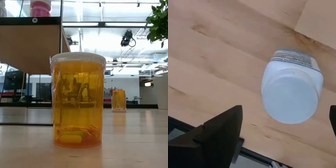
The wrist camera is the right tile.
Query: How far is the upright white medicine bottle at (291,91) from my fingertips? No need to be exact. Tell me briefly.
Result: The distance from the fingertips to the upright white medicine bottle at (291,91) is 2 cm.
